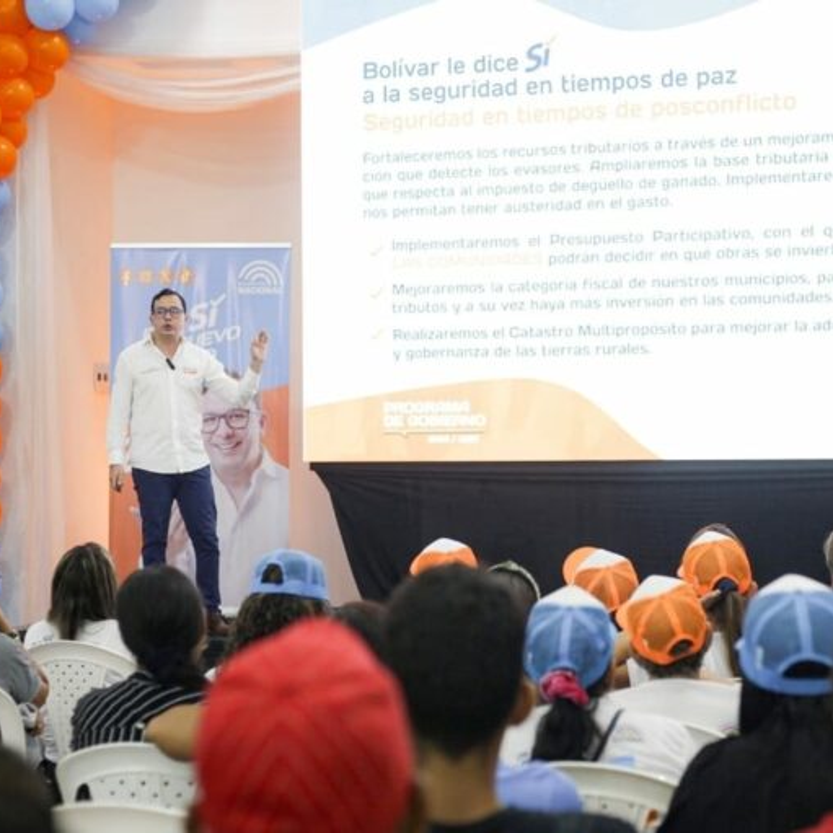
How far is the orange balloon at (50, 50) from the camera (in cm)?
689.8
